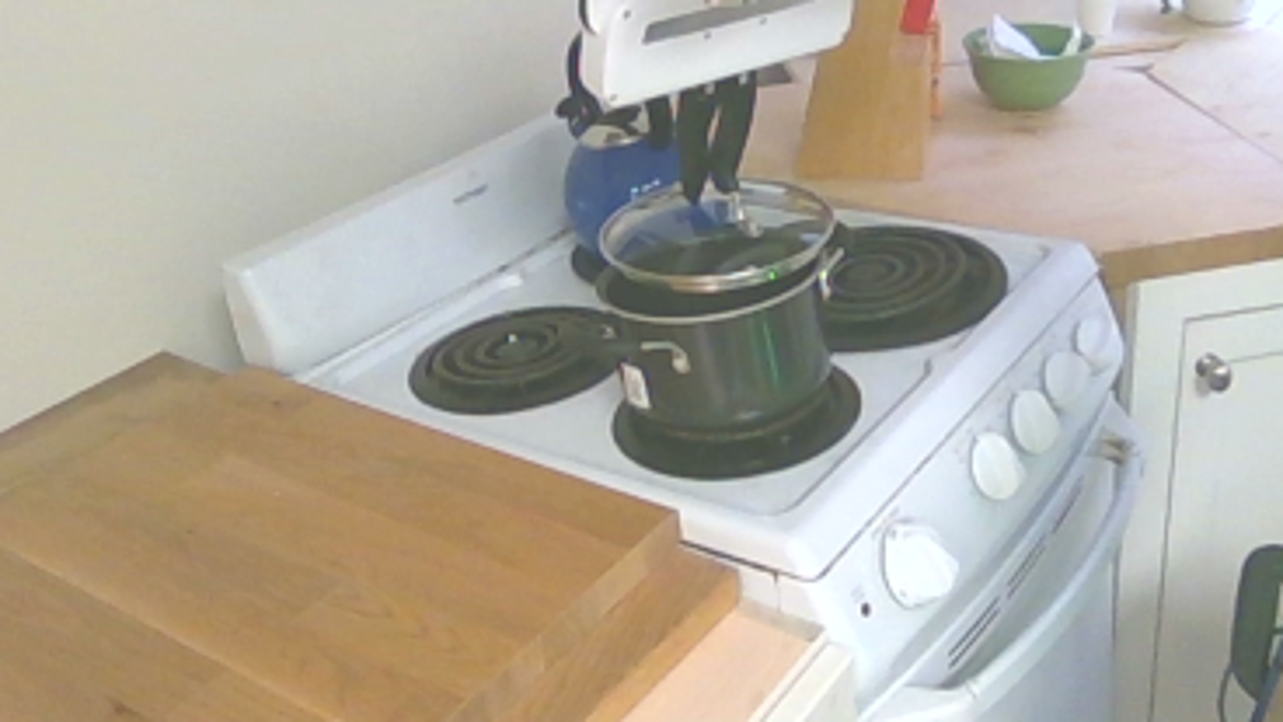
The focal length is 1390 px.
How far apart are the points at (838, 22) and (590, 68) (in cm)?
18.8
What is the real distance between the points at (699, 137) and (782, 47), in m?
0.084
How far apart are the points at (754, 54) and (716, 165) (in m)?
0.086
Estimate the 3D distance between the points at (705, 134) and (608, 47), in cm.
11.6
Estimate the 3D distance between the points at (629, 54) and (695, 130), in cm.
9.8
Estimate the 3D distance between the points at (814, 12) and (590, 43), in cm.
16.5
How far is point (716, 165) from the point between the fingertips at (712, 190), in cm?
2.9
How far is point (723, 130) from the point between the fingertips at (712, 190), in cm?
5.0
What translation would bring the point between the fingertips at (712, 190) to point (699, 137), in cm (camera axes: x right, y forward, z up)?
-0.9, -4.1, 3.4
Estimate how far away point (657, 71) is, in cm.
89.5
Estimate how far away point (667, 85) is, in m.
0.905
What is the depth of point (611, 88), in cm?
88.1
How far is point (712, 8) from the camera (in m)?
0.900
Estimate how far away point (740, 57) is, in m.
0.929
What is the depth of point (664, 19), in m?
0.882
